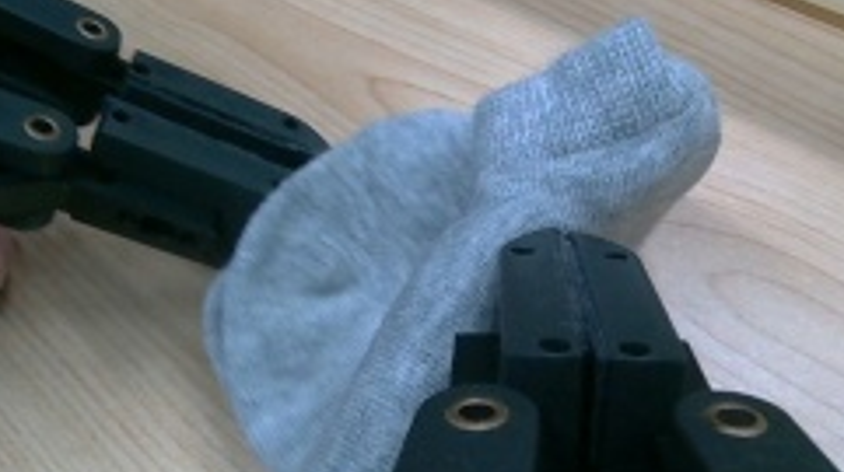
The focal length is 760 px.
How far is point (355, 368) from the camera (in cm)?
10.3
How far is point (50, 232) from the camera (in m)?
0.167
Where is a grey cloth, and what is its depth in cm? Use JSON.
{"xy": [355, 284], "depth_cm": 10.9}
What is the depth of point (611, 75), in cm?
9.5
